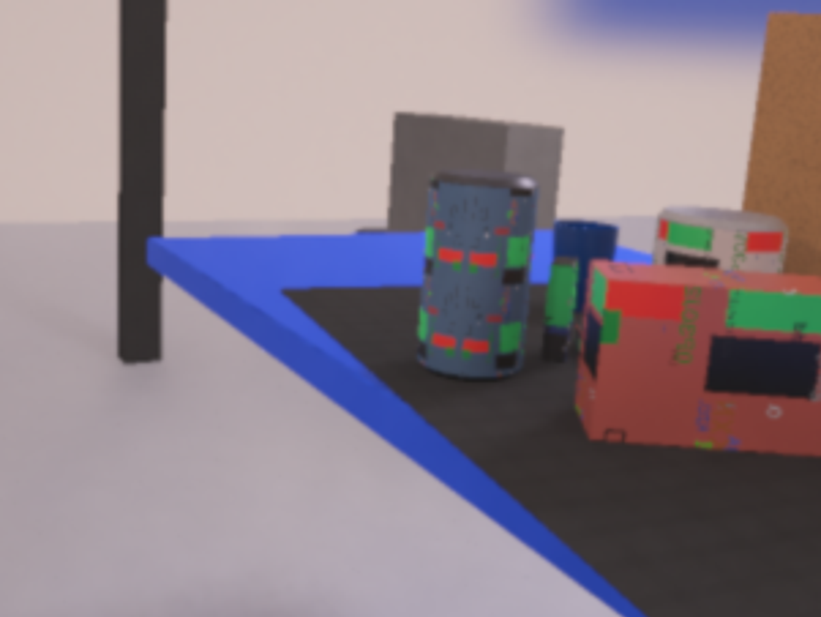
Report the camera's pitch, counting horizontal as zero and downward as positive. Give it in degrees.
Roughly 13°

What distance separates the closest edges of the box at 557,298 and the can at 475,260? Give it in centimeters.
Roughly 2.2 centimeters

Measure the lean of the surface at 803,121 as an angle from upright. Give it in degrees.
Roughly 0°

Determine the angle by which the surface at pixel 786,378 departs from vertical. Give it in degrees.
Roughly 0°

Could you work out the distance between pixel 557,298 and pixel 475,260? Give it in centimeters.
Roughly 8.9 centimeters

